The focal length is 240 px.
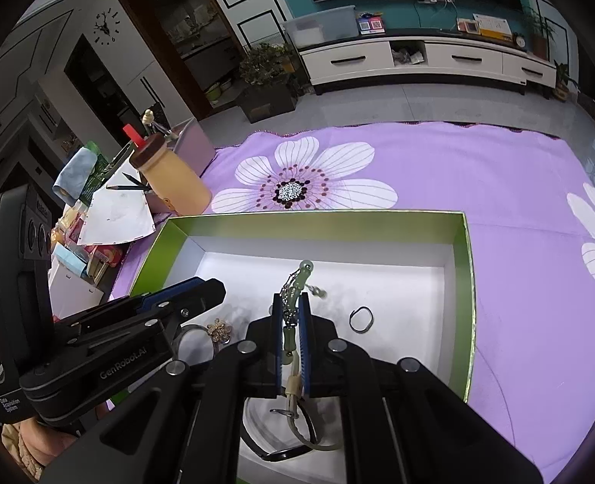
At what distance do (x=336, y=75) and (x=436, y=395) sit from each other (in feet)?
5.733

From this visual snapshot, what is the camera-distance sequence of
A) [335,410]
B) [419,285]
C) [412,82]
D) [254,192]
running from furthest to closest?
[412,82], [254,192], [419,285], [335,410]

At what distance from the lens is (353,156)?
29.7 cm

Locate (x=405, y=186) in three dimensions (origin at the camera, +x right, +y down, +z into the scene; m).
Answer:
(0.122, -0.062, 0.239)

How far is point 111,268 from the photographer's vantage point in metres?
0.380

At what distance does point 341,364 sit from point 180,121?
9.813 feet

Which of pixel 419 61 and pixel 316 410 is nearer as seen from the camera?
pixel 316 410

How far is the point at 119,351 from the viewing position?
6.5 cm

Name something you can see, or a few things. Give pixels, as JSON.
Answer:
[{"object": "jade bracelet", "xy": [295, 288]}, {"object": "dark ring", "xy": [361, 319]}]

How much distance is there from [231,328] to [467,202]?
0.275 m

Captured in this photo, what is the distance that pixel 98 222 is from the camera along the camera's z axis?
0.314 meters

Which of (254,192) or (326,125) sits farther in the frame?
(326,125)

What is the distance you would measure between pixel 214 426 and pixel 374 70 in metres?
1.745

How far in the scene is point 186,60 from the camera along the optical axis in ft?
6.470

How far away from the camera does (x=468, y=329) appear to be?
9.1 centimetres

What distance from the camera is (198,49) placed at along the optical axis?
2.084 metres

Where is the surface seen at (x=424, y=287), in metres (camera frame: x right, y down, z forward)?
(0.106, 0.038, 0.173)

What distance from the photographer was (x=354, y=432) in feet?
0.130
